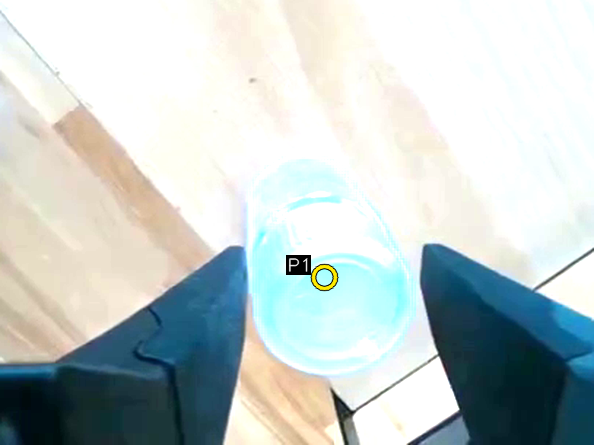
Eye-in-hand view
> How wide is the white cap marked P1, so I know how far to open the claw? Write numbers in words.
Three centimetres.
